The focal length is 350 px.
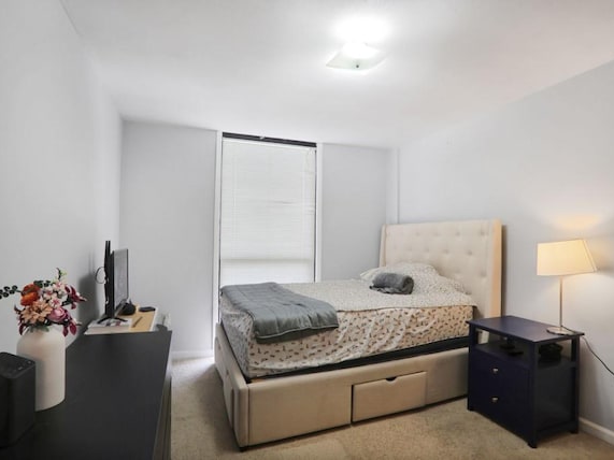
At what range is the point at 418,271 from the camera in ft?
11.0

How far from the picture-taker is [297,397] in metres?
2.23

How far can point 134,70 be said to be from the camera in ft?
8.29

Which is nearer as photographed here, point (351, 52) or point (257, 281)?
point (351, 52)

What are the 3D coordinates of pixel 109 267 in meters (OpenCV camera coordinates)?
(-1.29, 0.24, 2.32)

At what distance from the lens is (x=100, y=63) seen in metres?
2.43

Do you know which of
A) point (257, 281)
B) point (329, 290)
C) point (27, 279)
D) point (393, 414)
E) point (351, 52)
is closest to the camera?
point (27, 279)

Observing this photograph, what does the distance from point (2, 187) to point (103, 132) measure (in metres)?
1.77

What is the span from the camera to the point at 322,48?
2.14m

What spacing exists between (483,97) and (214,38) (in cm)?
214

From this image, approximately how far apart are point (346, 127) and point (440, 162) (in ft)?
3.59

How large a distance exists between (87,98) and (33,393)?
1.99 metres

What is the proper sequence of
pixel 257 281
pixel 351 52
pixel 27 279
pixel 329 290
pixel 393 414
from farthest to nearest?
1. pixel 257 281
2. pixel 329 290
3. pixel 393 414
4. pixel 351 52
5. pixel 27 279

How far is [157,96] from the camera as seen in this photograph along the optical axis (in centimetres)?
299

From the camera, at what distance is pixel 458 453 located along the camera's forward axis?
2.12 metres

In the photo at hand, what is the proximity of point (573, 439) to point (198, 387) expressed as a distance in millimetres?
2827

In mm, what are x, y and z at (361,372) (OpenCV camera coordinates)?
(384, 991, 2413)

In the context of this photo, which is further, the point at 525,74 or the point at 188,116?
the point at 188,116

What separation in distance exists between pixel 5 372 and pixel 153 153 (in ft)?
10.6

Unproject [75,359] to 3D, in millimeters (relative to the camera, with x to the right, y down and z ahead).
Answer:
(-999, 561, 1540)

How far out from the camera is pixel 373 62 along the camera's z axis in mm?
2203

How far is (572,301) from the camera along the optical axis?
2426 millimetres

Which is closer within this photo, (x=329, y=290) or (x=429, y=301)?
(x=429, y=301)
